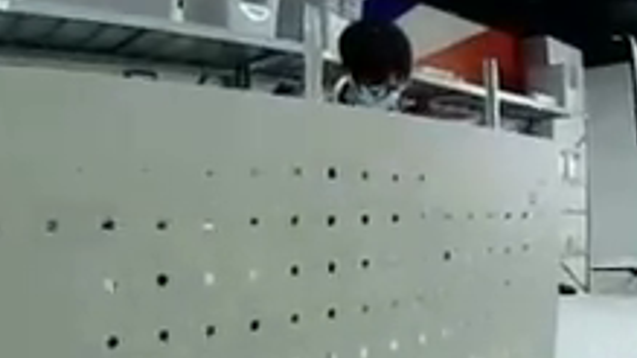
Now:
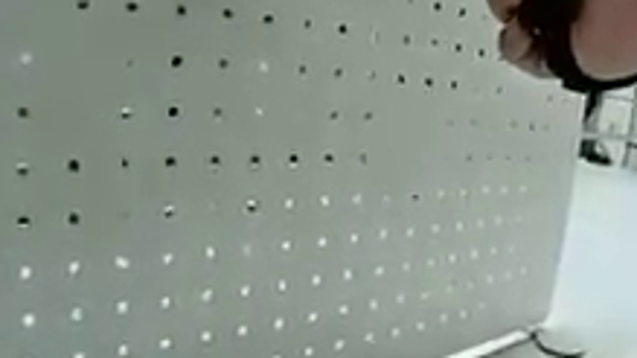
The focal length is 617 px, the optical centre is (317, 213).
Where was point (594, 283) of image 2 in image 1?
out of view
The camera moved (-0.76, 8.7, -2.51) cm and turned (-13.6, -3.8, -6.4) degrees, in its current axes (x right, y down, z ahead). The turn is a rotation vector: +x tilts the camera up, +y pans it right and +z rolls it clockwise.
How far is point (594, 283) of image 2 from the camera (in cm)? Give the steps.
Same point in image 1: out of view, so can't triangulate
Depth ~ 74.3 cm
